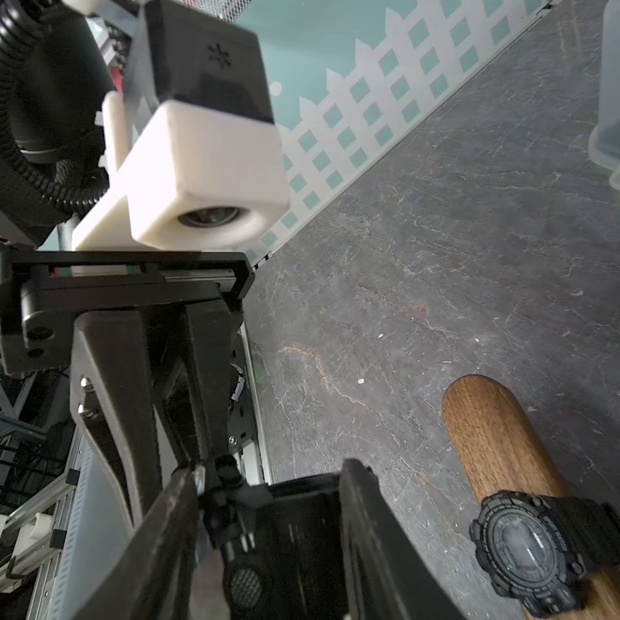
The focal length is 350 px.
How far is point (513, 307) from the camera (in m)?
0.357
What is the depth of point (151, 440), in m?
0.113
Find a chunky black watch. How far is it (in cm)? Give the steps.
Position in the image: (542, 539)
Edge pixels: (495, 590), (589, 499)
Size in the image = sqrt((589 - 495)^2 + (590 - 499)^2) = 131 px
True size: about 7.1 cm
Distance from the camera = focal length * true size / size in the image = 350 * 7.1 / 131 = 19.0 cm
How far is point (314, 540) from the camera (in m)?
0.073
